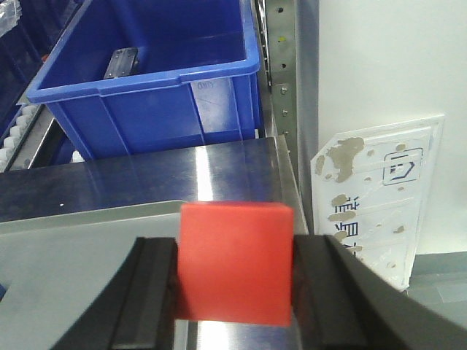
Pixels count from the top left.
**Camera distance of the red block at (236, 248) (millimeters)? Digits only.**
111

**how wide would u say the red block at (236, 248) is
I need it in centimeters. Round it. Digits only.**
3

